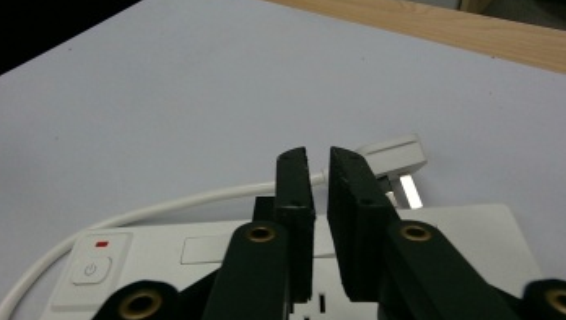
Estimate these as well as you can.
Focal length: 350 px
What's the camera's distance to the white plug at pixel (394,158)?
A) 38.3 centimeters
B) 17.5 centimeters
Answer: B
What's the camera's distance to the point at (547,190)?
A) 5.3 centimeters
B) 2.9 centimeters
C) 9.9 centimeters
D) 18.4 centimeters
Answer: D
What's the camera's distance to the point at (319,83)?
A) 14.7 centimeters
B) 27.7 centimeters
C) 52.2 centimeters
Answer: B
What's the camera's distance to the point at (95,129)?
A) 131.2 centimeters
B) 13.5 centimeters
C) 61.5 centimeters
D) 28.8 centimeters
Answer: D
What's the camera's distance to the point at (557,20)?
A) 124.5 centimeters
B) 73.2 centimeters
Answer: A
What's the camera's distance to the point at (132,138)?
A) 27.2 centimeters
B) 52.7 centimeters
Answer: A
